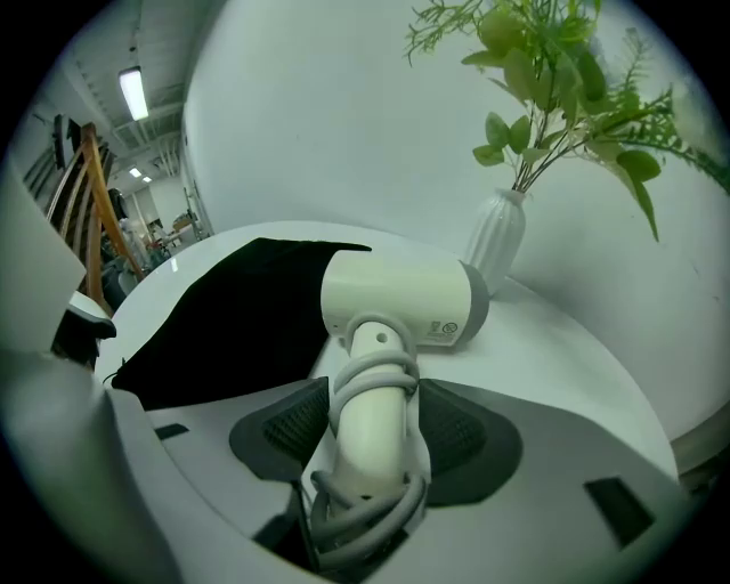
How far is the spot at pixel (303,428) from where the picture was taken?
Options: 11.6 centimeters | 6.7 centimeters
6.7 centimeters
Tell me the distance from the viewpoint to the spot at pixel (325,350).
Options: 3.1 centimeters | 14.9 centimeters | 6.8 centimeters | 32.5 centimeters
14.9 centimeters
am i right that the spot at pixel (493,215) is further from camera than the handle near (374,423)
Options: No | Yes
Yes
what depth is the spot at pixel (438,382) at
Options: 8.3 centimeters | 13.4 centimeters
8.3 centimeters
